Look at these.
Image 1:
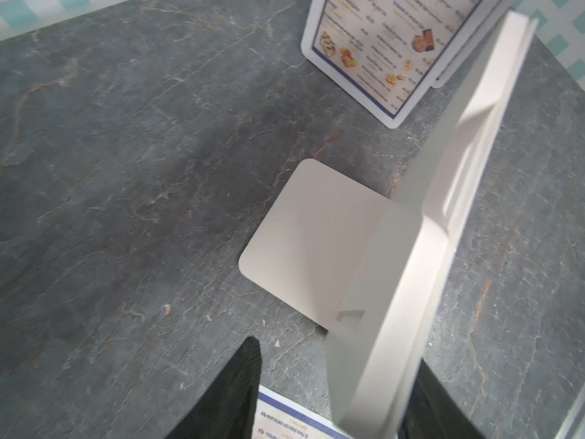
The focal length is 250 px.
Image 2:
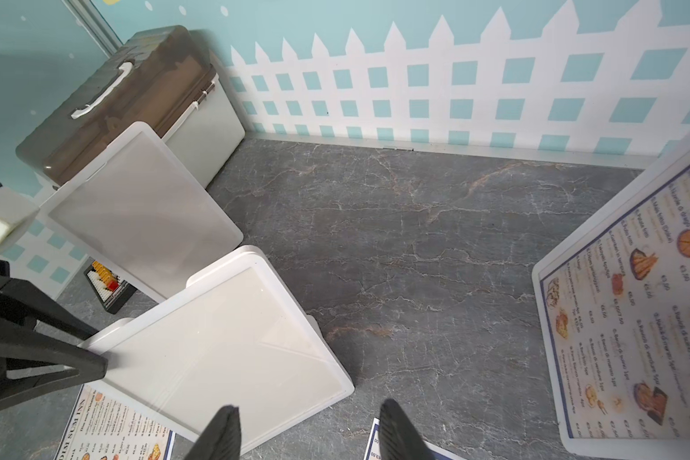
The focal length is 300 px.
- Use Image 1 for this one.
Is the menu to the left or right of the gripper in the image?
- right
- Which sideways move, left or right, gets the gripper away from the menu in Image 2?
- left
